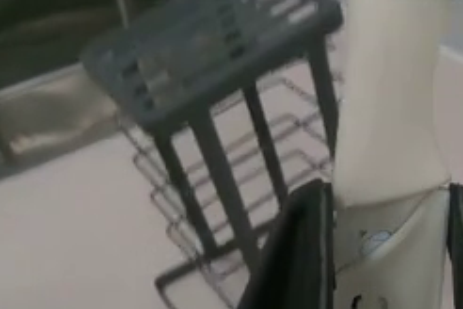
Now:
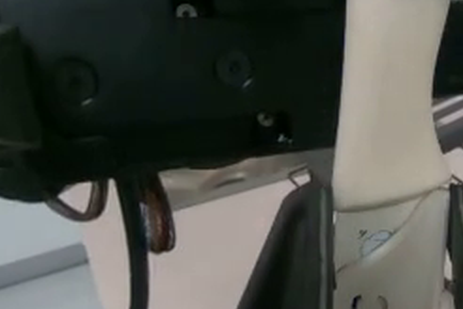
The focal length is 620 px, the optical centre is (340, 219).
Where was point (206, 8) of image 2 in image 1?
out of view
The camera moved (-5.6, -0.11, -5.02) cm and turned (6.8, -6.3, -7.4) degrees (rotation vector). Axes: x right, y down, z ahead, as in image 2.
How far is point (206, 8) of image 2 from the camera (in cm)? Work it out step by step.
In image 1: out of view, so can't triangulate
Depth ~ 15.5 cm
